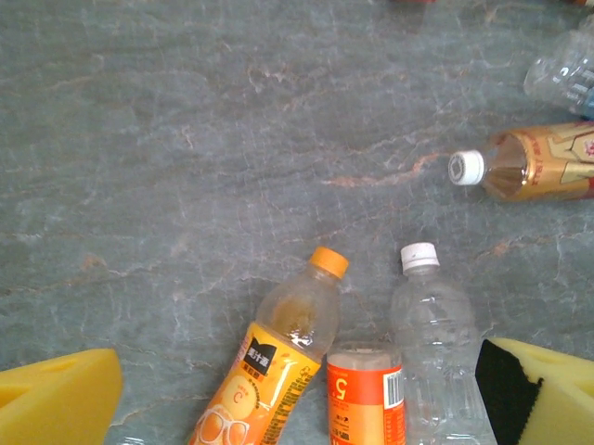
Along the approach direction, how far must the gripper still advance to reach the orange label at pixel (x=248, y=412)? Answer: Approx. 9.9 centimeters.
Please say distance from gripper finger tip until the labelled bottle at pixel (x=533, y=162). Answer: Close to 30.0 centimeters.
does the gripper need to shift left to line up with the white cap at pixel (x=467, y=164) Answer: nope
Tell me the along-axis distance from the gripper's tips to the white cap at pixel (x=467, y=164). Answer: 23.8 centimeters forward.
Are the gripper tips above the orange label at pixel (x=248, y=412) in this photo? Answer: Yep.
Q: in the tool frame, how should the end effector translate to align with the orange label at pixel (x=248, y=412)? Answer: Translate 3.3 centimeters left and 15.5 centimeters down.
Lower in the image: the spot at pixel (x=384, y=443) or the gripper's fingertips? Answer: The spot at pixel (x=384, y=443) is lower in the image.
